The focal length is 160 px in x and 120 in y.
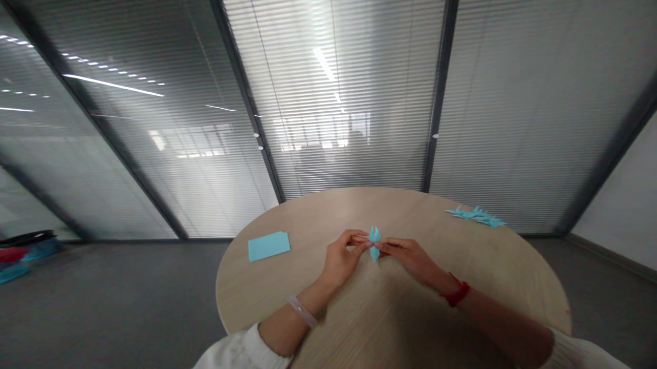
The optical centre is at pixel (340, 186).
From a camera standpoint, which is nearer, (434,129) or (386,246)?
(386,246)

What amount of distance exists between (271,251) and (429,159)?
3.664 ft

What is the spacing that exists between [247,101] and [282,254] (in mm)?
1156

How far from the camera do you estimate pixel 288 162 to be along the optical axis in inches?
118.45

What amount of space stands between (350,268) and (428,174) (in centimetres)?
108.3

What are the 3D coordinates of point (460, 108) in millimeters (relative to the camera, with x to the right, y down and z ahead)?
(699, -599, 955)

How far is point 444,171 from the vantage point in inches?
43.60

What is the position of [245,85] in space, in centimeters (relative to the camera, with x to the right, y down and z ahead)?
(-54.8, -76.8, 94.5)

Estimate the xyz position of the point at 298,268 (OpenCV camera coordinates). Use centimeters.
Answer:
(-10.0, 26.4, 39.2)

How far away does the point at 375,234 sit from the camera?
334 millimetres

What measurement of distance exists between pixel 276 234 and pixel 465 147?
4.081ft

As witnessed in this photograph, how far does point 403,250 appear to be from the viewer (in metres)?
0.305

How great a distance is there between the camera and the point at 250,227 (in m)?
0.595

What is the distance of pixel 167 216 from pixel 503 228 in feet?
7.668

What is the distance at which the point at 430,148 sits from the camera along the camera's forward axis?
1048 millimetres

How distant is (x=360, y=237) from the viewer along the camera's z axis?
1.099 ft

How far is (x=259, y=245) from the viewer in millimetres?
485

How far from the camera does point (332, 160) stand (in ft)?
9.587

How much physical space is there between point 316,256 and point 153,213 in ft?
6.280
